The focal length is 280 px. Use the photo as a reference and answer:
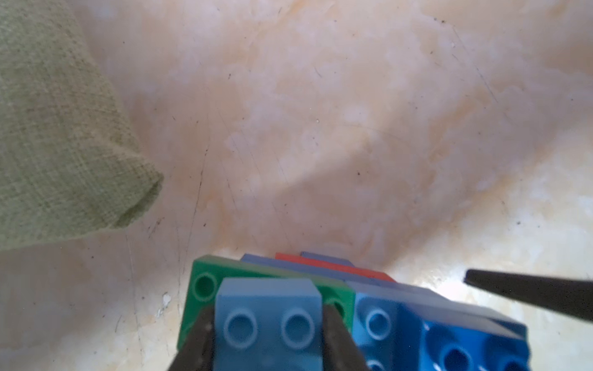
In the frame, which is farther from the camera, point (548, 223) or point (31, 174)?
point (548, 223)

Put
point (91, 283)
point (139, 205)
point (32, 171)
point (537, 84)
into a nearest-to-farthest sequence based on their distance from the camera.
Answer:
1. point (32, 171)
2. point (139, 205)
3. point (91, 283)
4. point (537, 84)

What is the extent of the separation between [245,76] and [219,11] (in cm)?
5.0

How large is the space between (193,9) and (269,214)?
0.147m

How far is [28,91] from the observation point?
0.079 meters

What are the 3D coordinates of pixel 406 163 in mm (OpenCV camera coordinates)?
(71, -14, 193)

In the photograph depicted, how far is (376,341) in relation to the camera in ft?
0.353

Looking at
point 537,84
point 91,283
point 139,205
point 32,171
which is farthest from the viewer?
point 537,84

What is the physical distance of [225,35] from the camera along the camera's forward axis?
18.8cm

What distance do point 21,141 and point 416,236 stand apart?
200 mm

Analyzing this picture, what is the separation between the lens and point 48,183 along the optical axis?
0.079 meters

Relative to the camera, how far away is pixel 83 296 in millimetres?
178

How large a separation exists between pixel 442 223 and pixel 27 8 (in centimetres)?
22.9

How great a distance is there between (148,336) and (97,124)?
0.145 meters

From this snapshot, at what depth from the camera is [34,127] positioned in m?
0.077

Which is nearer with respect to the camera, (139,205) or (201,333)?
(201,333)

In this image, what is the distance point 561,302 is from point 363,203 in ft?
0.355

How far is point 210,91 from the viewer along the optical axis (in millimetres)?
187

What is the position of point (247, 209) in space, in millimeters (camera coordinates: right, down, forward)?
(-33, 15, 186)

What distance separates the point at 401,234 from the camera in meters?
0.191

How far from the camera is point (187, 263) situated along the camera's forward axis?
0.183 metres

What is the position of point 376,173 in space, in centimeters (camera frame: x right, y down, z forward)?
(5.1, -0.8, 19.2)

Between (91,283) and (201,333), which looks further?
(91,283)
